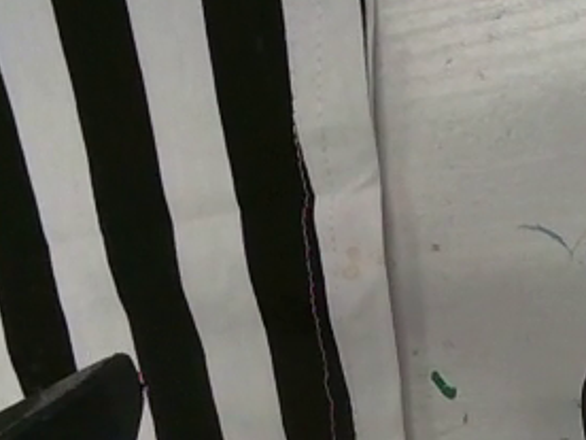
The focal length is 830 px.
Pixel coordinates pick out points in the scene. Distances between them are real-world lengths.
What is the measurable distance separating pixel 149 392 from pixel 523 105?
0.124 metres

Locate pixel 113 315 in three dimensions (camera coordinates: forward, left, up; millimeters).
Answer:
(227, 47, -26)

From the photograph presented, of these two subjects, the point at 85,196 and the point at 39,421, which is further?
the point at 85,196

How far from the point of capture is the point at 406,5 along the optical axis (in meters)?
0.189

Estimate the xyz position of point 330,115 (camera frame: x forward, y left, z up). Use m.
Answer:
(0.197, -0.009, 0.024)

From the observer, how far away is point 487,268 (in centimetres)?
19.2

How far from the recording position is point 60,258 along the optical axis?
0.751 ft

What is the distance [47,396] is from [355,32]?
0.354 ft

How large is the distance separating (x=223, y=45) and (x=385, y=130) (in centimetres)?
4.4

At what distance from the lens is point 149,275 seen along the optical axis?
221 mm

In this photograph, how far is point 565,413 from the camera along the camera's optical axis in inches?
7.55

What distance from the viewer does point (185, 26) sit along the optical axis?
206 mm

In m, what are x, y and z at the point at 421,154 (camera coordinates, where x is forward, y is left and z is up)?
(0.193, -0.030, 0.015)

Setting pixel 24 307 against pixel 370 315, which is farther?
pixel 24 307

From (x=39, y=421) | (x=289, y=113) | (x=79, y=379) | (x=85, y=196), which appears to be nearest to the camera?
(x=39, y=421)

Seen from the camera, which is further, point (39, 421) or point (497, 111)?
point (497, 111)

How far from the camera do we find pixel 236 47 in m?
0.203

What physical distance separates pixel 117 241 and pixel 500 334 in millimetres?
101

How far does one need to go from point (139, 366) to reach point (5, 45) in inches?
3.48

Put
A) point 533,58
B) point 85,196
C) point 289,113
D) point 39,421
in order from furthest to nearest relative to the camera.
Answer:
point 85,196, point 289,113, point 533,58, point 39,421

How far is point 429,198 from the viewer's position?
194 mm

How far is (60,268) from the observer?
0.230m

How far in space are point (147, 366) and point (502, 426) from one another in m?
0.095
